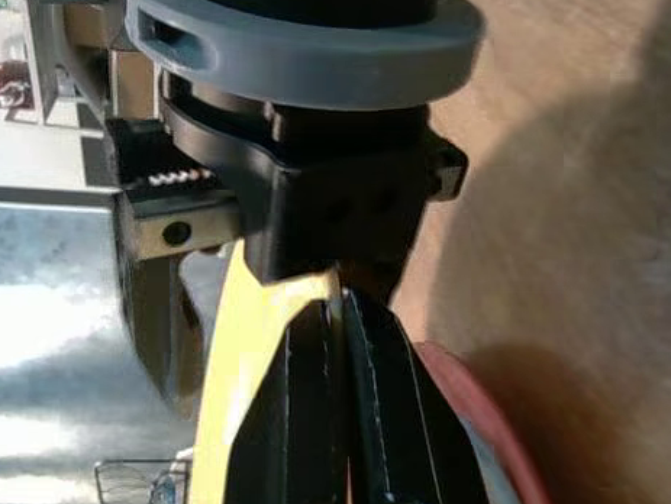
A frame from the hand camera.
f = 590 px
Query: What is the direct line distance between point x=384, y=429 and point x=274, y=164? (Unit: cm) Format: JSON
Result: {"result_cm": 4.8}
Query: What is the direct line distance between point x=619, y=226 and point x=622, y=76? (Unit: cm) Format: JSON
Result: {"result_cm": 3.8}
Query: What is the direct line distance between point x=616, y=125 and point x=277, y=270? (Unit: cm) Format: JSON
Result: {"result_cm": 10.0}
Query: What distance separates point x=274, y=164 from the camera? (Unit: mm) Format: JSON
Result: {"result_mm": 98}
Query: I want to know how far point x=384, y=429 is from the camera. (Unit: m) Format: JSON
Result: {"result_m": 0.069}
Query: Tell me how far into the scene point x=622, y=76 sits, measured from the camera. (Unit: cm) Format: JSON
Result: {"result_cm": 15.3}
